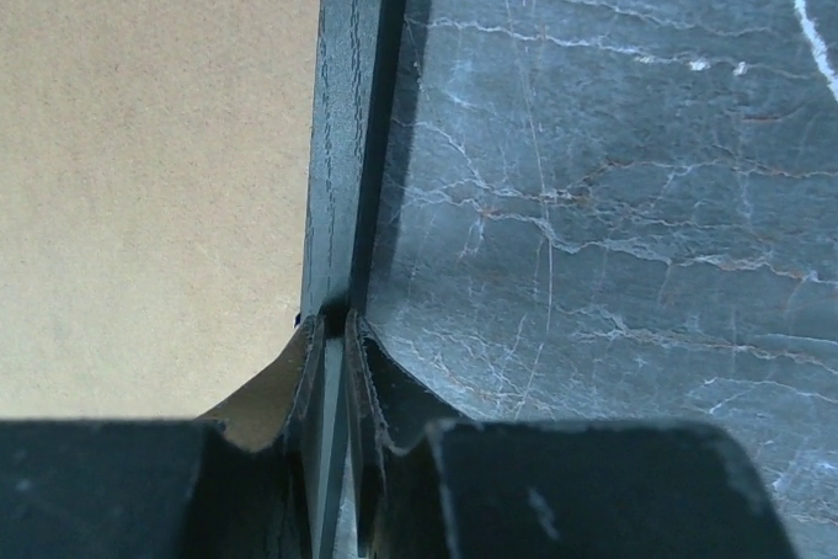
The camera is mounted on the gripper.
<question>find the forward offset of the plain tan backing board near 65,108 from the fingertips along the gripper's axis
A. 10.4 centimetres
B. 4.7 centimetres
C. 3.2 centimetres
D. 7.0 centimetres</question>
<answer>D. 7.0 centimetres</answer>
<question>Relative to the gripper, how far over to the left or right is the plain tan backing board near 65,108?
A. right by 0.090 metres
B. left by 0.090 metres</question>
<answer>B. left by 0.090 metres</answer>
